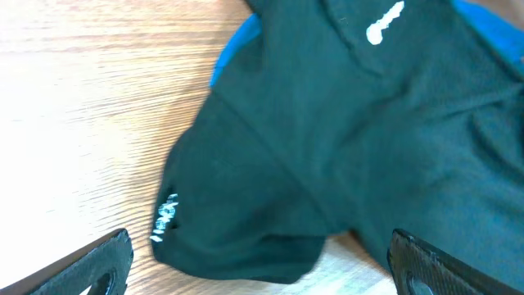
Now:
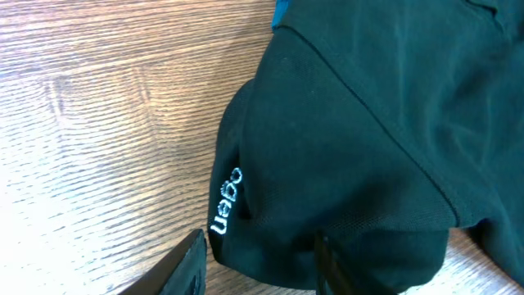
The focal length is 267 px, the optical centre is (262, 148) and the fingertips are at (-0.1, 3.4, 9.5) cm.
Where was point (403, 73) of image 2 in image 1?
[301, 125]
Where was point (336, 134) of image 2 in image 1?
[245, 170]
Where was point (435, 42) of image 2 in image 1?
[331, 102]
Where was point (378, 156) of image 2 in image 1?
[276, 185]
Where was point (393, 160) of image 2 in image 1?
[287, 188]
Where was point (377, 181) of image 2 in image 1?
[274, 203]
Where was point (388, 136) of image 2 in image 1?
[286, 172]
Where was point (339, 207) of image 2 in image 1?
[244, 221]
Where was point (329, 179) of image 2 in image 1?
[239, 203]
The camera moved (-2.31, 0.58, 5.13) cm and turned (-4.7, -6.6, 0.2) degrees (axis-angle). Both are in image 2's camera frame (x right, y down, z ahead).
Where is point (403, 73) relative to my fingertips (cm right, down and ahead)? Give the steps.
Same point in image 1: (301, 125)
Lens distortion: small
Without the rotation = (301, 125) rotated by (4.7, 6.6, -0.2) degrees = (334, 102)
Parallax in x = 334 − 403 = -69 px
Pixels from centre = 334 − 262 = 72 px
Depth = (focal length × move right − pixels from centre × move ahead) ÷ parallax = (267 × (-2.31) − 72 × 5.13) ÷ (-69) = (-616.77 − 369.36) ÷ (-69) = -986.13 ÷ (-69) = 14.3 cm
Right of the camera = (x − centre x) × depth ÷ focal length = (403 − 262) × 14.3 ÷ 267 = 7.6 cm
Down from the camera = (y − centre y) × depth ÷ focal length = (73 − 148) × 14.3 ÷ 267 = -4.0 cm
Offset = (right, down, depth) − fingertips = (7.6, -4.0, 14.3) − (-0.1, 3.4, 9.5) = (7.7, -7.4, 4.8) cm
Is that point where the fingertips would close? no
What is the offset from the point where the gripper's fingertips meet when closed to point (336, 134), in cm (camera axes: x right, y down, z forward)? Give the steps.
Same point in image 1: (245, 170)
Lens distortion: small
Without the rotation = (245, 170) rotated by (4.7, 6.6, -0.2) degrees = (276, 148)
Parallax in x = 276 − 336 = -60 px
Pixels from centre = 276 − 262 = 14 px
Depth = (focal length × move right − pixels from centre × move ahead) ÷ parallax = (267 × (-2.31) − 14 × 5.13) ÷ (-60) = (-616.77 − 71.82) ÷ (-60) = -688.59 ÷ (-60) = 11.5 cm
Right of the camera = (x − centre x) × depth ÷ focal length = (336 − 262) × 11.5 ÷ 267 = 3.2 cm
Down from the camera = (y − centre y) × depth ÷ focal length = (134 − 148) × 11.5 ÷ 267 = -0.6 cm
Offset = (right, down, depth) − fingertips = (3.2, -0.6, 11.5) − (-0.1, 3.4, 9.5) = (3.3, -4.0, 2.0) cm
Is that point where the fingertips would close? no
